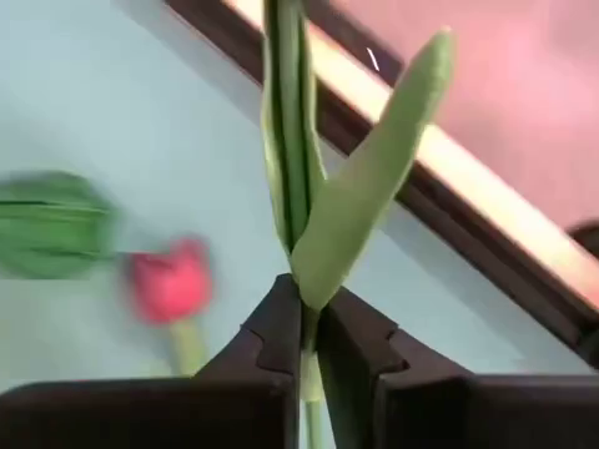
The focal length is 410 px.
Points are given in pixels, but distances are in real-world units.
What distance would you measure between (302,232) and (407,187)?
5.42 inches

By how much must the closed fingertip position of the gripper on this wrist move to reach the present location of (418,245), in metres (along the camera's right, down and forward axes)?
(0.064, -0.007, 0.127)

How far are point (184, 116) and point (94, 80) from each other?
6.5 centimetres

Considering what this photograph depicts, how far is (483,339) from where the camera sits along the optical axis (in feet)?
0.77

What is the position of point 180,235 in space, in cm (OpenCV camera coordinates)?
(-7.3, 0.6, 24.5)

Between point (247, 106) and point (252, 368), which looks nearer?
point (252, 368)

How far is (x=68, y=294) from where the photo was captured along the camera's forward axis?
0.25 meters

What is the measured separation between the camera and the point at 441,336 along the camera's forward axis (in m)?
0.24

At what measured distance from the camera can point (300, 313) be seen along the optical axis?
0.08 metres

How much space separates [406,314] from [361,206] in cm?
16.3

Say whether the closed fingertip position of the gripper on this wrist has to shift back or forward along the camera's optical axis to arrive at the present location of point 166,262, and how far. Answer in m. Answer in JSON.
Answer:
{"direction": "forward", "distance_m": 0.110}

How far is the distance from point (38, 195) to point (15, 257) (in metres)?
0.04

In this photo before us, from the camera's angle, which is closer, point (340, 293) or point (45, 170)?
point (340, 293)

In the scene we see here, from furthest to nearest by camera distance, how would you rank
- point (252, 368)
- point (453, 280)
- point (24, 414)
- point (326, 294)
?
point (453, 280) > point (326, 294) > point (252, 368) > point (24, 414)

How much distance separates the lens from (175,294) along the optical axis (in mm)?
215

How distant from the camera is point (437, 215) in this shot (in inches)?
8.94

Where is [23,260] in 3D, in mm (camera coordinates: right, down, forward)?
(-163, 21, 228)

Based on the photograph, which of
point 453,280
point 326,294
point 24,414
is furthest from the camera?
point 453,280

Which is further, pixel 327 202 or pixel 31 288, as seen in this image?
pixel 31 288

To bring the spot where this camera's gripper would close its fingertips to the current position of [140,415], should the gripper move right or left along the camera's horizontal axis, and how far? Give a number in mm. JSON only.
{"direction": "left", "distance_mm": 18}

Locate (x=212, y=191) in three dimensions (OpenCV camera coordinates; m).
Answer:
(-0.053, -0.020, 0.244)

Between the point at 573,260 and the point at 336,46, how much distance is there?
0.582ft

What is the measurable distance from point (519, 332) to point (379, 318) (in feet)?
0.63

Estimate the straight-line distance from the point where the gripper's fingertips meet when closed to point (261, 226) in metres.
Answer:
0.14

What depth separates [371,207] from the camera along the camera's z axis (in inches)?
3.61

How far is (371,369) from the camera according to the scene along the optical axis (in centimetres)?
6.2

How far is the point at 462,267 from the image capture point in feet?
0.77
